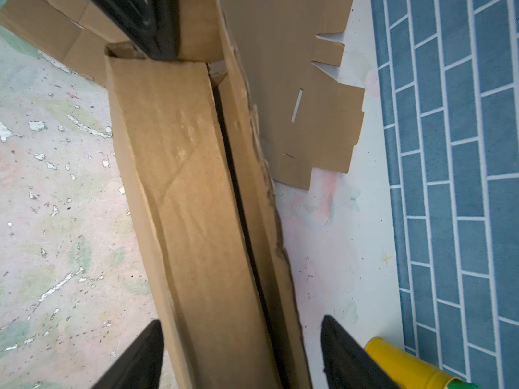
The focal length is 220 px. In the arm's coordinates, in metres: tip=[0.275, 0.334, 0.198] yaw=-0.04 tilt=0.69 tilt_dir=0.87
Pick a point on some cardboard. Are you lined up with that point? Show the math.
Cardboard: pixel (273, 30)
Spot straight below the gripper: (220, 313)
Gap right in the image ≈ 0.153 m
Gap up in the image ≈ 0.314 m
Image right, in the arm's axes = (cos(yaw), sin(yaw)) = (cos(-0.04), sin(-0.04)) = (0.999, -0.040)
Image up, in the arm's axes = (-sin(yaw), cos(yaw)) = (0.040, 0.999)
Move = gap right * image right + gap up * image up = 0.153 * (0.999, -0.040) + 0.314 * (0.040, 0.999) = (0.165, 0.308) m
Target = tip + move = (0.275, 0.334) + (0.165, 0.308) = (0.440, 0.642) m
Distance to move = sqrt(0.165^2 + 0.308^2) = 0.349 m
Lined up (within 0.02 m)? 0.349 >= 0.02, so no
